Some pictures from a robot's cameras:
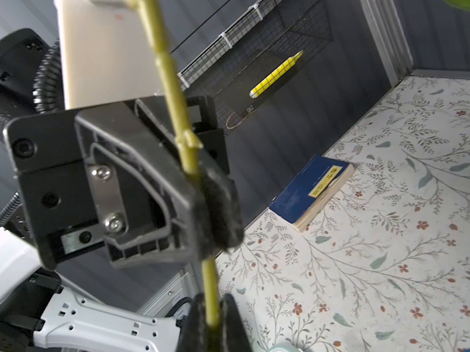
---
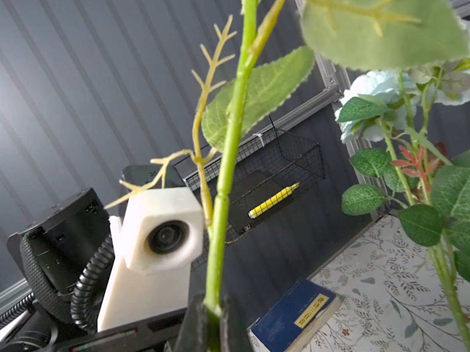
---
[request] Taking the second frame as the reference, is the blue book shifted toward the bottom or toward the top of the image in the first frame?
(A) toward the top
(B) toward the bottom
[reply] A
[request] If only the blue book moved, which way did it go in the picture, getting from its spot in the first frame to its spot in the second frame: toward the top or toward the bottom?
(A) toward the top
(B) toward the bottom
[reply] B
